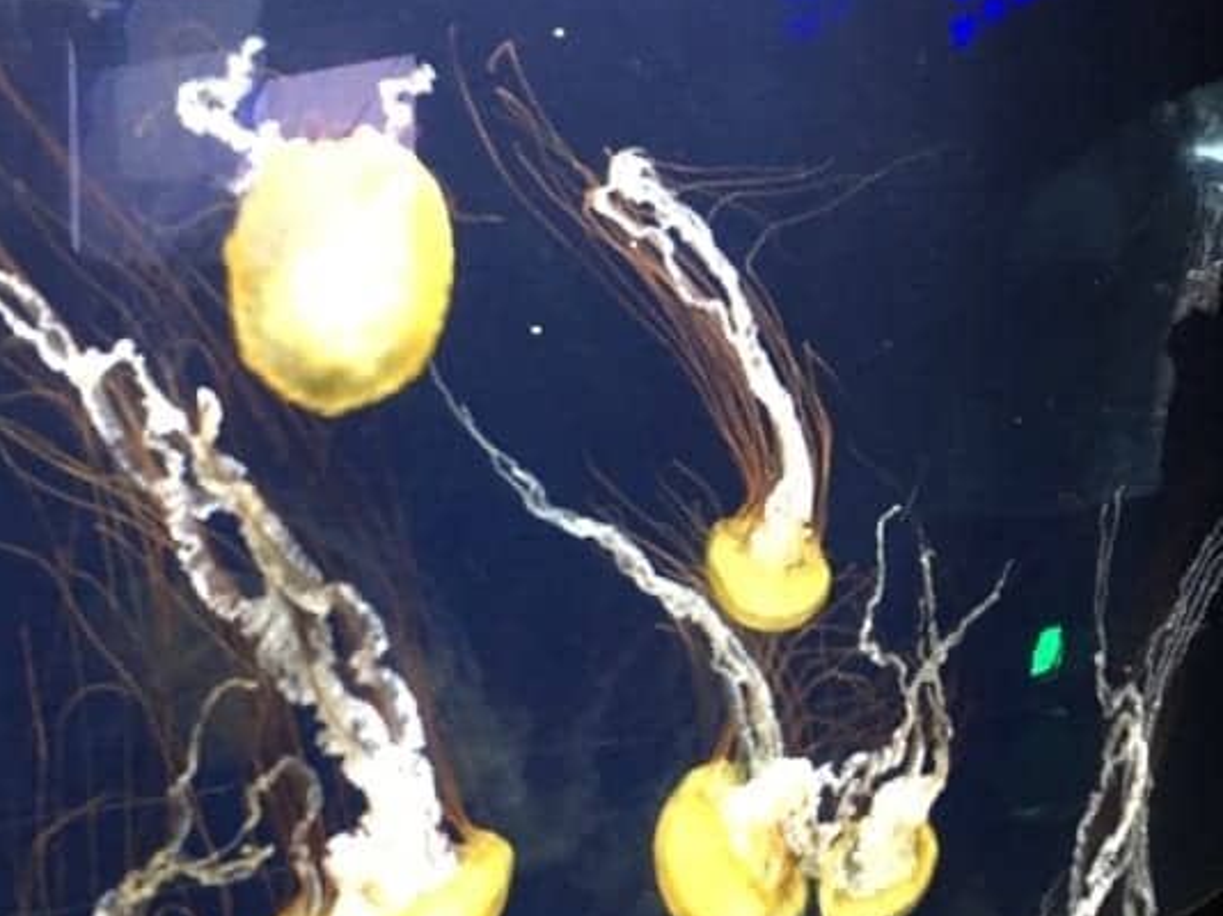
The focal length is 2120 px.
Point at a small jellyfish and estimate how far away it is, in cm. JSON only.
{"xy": [699, 342], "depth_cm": 129.6}
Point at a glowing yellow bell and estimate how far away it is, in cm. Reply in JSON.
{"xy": [340, 269], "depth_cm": 111.5}
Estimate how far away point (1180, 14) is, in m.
1.57
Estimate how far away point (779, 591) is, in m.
1.39
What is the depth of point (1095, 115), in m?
1.53
